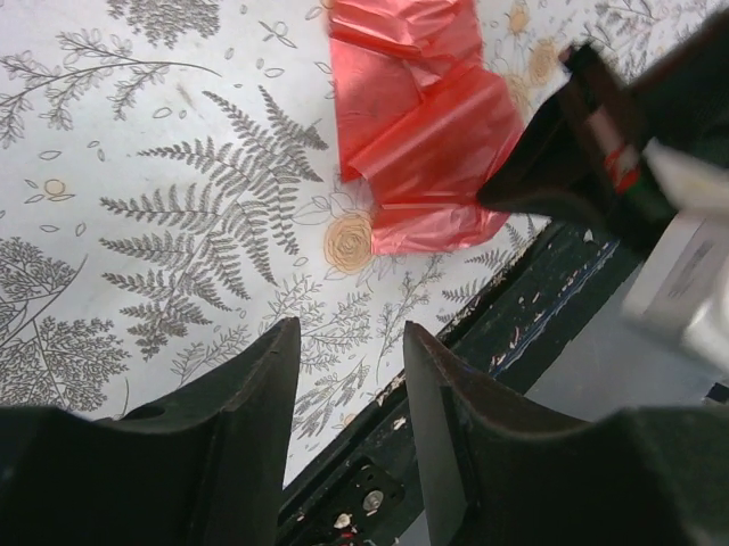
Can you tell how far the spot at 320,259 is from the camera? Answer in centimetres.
The spot at 320,259 sits about 27.8cm away.
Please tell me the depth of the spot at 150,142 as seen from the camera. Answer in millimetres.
The spot at 150,142 sits about 212mm away.
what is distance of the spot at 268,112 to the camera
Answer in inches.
It's roughly 9.2in from the lens.
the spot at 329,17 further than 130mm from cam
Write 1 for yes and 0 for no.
1
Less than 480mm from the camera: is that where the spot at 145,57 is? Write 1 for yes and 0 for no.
1
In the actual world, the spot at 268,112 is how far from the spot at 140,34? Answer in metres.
Looks like 0.066m.
